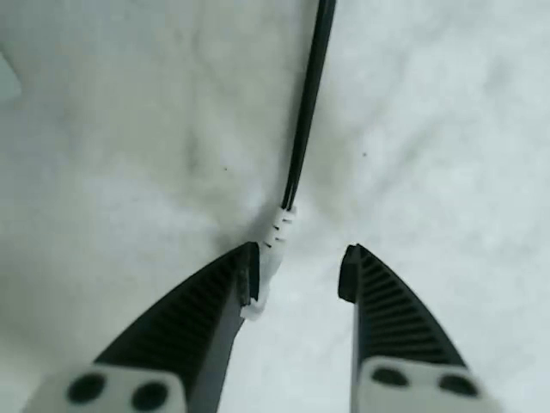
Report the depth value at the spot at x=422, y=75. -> 11.0 centimetres
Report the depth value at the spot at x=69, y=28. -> 11.2 centimetres
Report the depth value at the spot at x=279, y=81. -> 11.3 centimetres
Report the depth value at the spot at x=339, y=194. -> 13.0 centimetres
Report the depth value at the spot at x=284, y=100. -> 11.6 centimetres
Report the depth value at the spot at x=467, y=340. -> 15.9 centimetres
